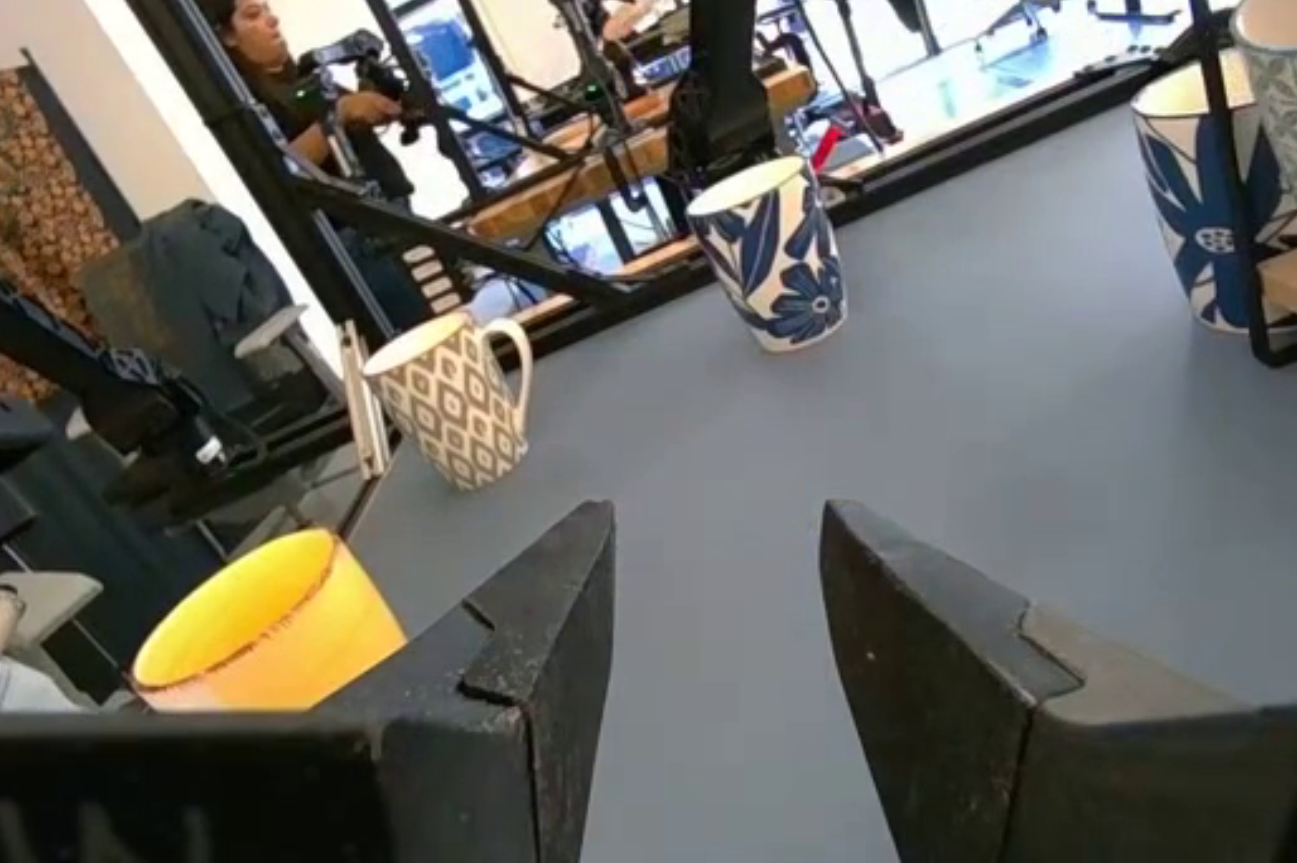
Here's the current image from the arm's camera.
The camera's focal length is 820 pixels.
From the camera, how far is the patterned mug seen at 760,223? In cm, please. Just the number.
50.7
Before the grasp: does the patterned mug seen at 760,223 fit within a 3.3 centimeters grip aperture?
no
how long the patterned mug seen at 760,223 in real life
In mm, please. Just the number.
127
